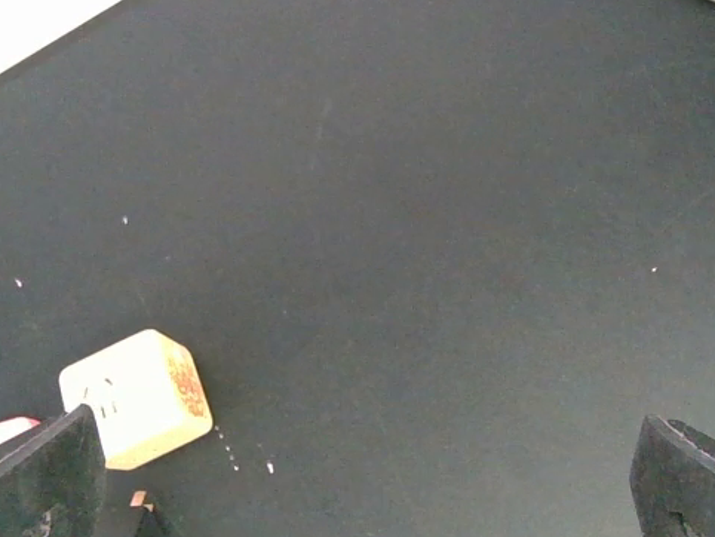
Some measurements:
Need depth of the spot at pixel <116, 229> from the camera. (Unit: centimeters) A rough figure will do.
42 centimetres
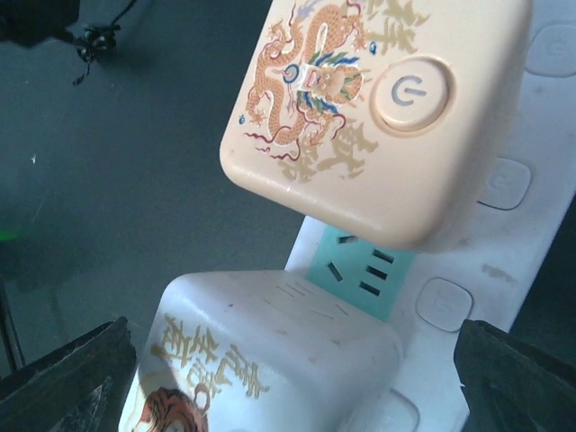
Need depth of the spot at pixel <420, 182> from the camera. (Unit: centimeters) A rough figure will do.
7 centimetres
